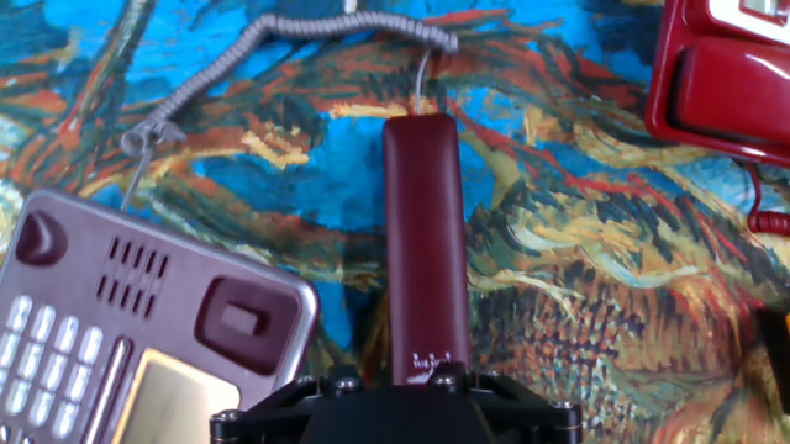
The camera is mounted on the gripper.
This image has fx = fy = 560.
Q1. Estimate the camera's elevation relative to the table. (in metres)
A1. 0.365

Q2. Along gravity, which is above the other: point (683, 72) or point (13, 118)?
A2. point (683, 72)

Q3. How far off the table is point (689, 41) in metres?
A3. 0.055

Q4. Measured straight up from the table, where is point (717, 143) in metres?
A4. 0.048

